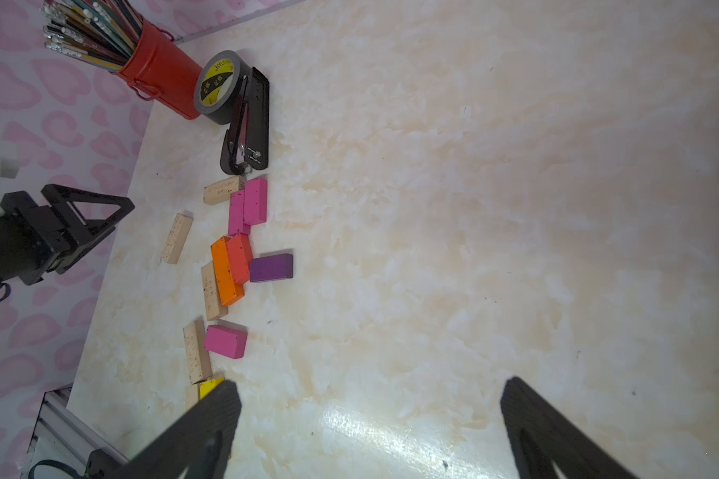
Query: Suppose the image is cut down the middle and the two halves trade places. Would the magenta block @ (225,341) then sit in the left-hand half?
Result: No.
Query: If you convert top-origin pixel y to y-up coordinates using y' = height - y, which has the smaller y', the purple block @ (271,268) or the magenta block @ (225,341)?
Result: The magenta block.
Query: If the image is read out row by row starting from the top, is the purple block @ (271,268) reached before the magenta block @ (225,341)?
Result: Yes.
